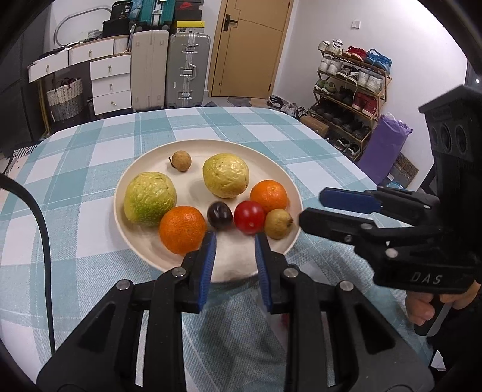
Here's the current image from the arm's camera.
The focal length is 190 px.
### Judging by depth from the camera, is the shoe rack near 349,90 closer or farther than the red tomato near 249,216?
farther

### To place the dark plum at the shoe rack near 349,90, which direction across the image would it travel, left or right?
right

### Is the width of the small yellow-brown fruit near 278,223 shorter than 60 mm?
yep

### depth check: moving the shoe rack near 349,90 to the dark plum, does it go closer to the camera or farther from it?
closer

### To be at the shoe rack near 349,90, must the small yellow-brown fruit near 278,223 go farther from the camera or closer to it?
farther

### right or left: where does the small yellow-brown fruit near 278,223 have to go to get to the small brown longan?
left

